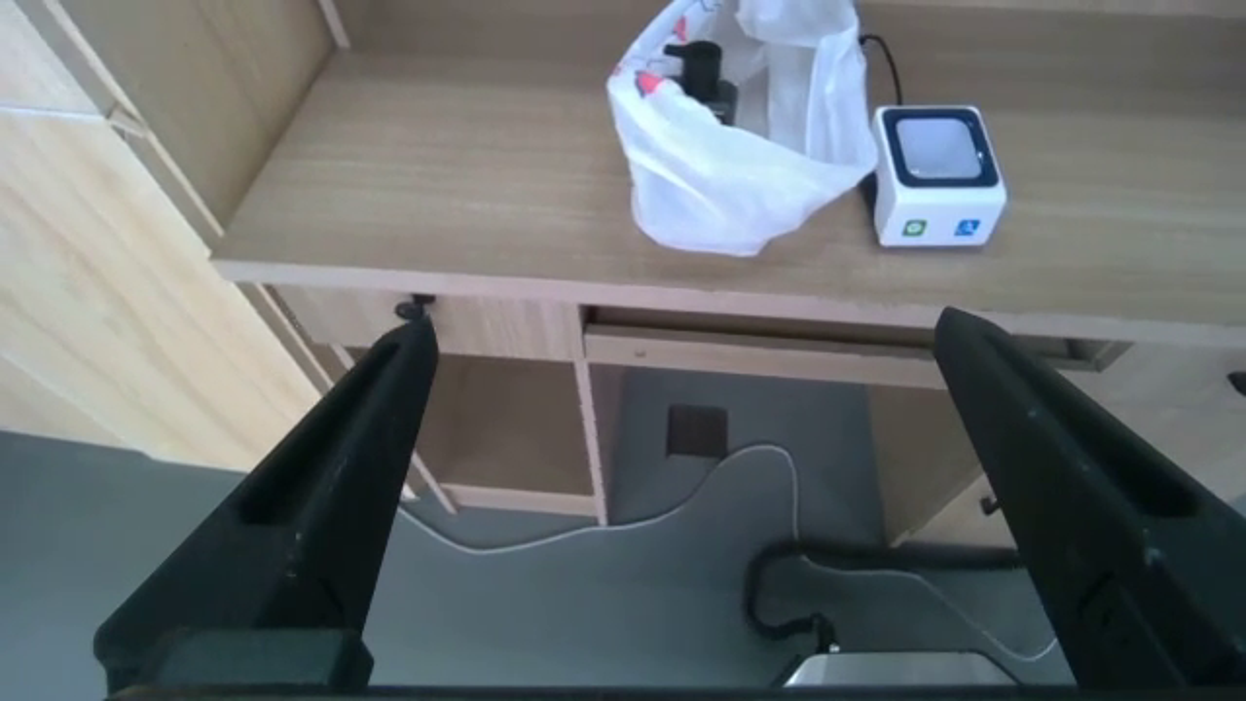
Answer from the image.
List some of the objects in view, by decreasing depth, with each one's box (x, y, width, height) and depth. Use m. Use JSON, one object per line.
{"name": "black cable", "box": [744, 541, 280, 113], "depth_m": 1.134}
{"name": "white plastic bag", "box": [607, 0, 271, 257], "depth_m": 0.585}

